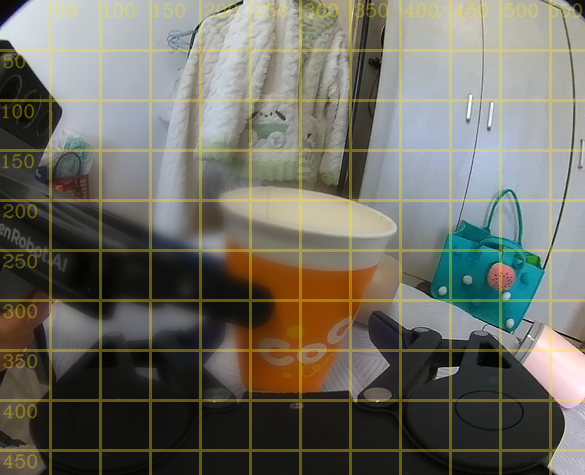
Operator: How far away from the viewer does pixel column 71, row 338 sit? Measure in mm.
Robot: 164
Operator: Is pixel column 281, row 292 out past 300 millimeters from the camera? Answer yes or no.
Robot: No
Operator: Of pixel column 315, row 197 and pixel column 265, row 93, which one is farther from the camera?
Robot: pixel column 265, row 93
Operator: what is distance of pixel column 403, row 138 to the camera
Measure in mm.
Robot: 764
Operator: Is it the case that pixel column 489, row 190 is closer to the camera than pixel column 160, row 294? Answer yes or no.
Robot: No
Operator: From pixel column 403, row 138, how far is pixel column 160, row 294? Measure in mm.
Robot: 884
